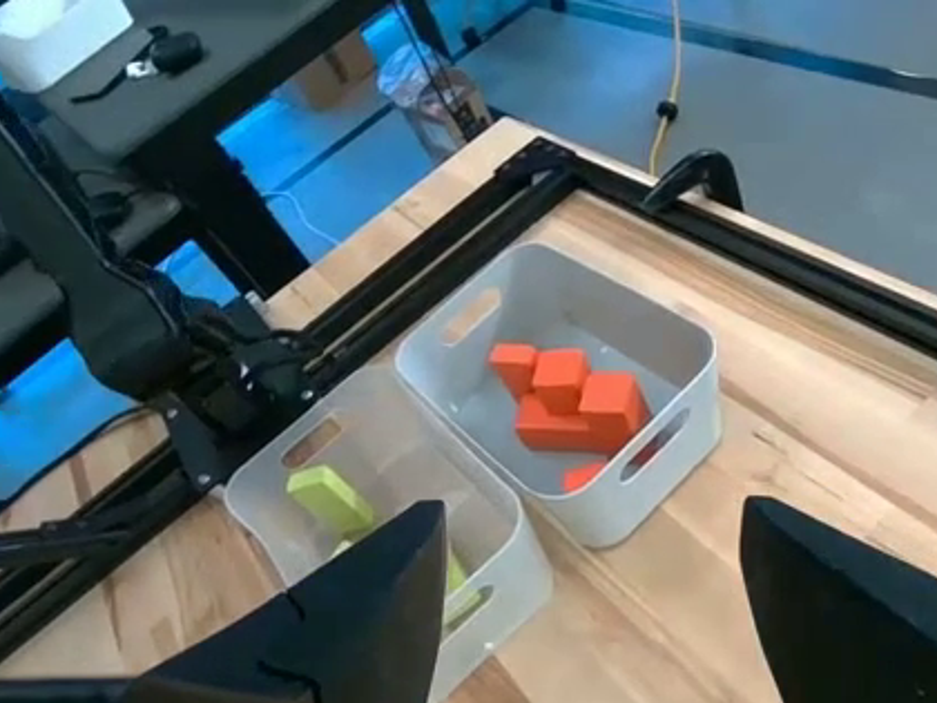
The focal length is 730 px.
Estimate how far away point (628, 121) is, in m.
2.37
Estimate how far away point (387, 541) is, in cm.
8.9
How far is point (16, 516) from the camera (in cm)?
69.0
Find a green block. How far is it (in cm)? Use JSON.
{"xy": [320, 489], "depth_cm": 48.8}
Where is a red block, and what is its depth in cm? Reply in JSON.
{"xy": [561, 369], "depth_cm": 46.9}
